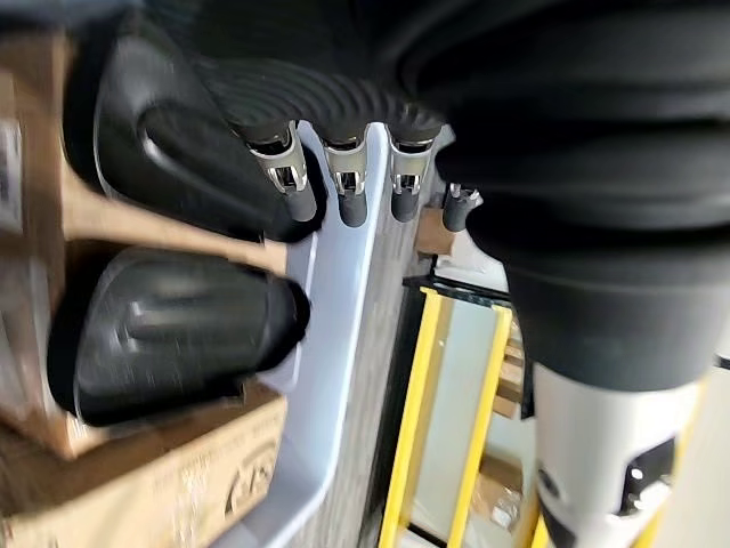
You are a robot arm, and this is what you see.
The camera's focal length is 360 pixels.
shallower of point (x=281, y=400) and point (x=39, y=482): point (x=39, y=482)
nearer to lens (point (x=199, y=248) / point (x=381, y=101)): point (x=381, y=101)
extra camera distance point (x=294, y=343) compared to point (x=562, y=473): 41.4 cm
point (x=179, y=176) camera depth: 33.2 cm
